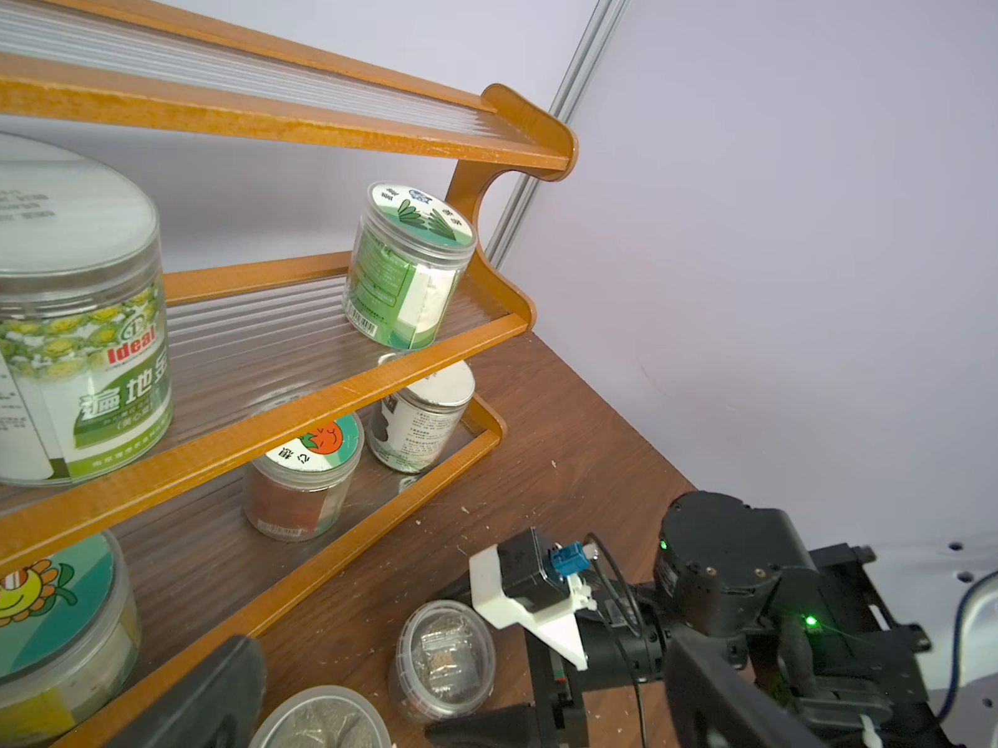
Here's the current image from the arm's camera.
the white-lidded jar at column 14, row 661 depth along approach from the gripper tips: 2.0 inches.
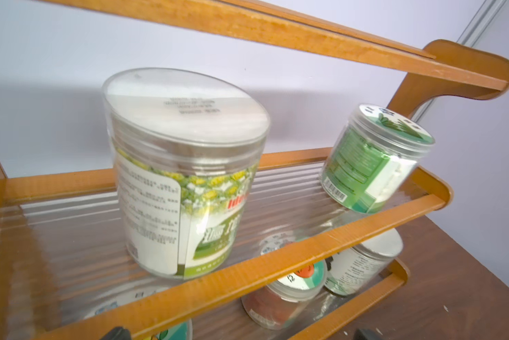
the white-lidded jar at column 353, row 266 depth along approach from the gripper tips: 6.9 inches.
